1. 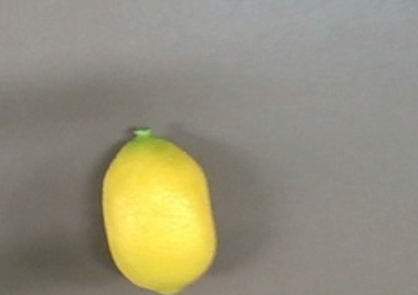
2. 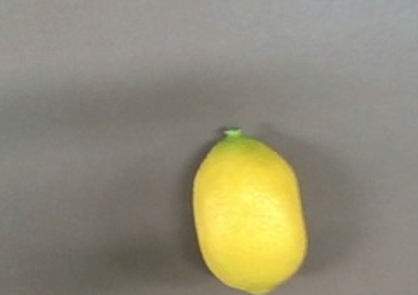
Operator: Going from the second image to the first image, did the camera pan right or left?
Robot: Right.
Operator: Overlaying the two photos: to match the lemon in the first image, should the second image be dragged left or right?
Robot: Left.
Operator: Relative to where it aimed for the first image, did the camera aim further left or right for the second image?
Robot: Left.
